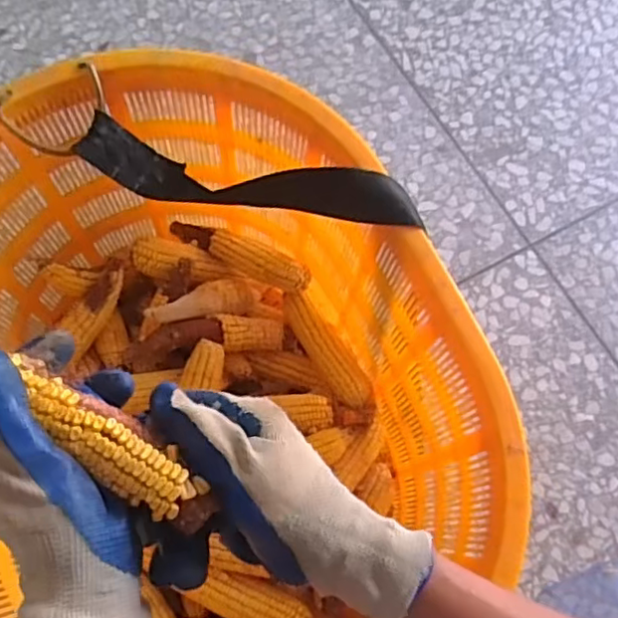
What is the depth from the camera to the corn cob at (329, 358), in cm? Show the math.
Edges: (291, 291), (366, 412)
True size across the view ≈ 16.9 cm
Size in pixels = √((366 - 291)² + (412 - 291)²) = 142 px
Focal length ≈ 630 px
Depth = focal length × true size / size in pixels = 630 × 16.9 / 142 = 75.0 cm
